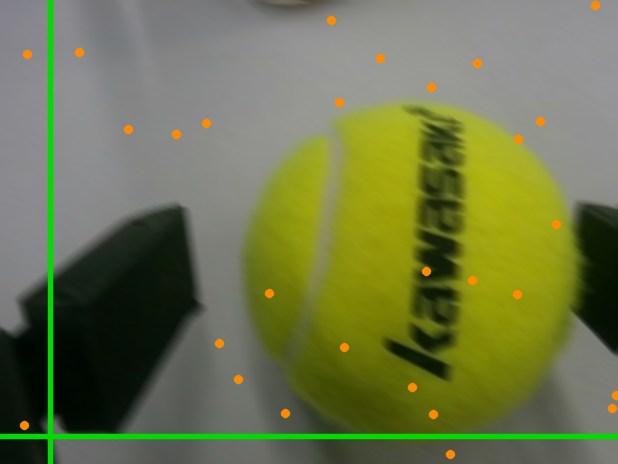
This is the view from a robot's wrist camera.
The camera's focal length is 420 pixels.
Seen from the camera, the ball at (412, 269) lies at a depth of 6.0cm.
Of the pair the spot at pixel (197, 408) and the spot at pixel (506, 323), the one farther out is the spot at pixel (197, 408).
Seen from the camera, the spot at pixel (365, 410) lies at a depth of 6.8cm.
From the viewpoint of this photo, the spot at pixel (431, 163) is 6.5cm away.
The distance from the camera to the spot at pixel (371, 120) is 7.4cm.
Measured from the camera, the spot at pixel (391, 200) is 6.4cm away.
